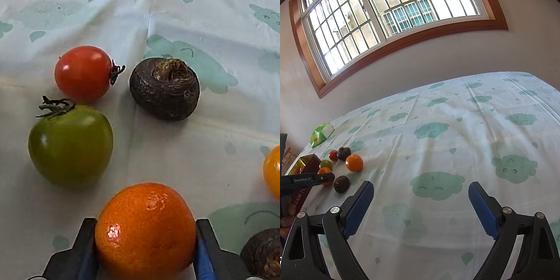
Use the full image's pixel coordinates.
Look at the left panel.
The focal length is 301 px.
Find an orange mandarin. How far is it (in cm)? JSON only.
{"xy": [144, 235], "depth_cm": 9.4}
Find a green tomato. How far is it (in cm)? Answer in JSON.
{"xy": [71, 144], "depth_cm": 11.8}
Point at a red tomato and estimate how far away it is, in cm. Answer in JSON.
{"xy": [82, 72], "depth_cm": 14.8}
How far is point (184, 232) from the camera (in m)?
0.100
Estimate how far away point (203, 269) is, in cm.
9.5
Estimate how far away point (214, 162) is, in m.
0.159
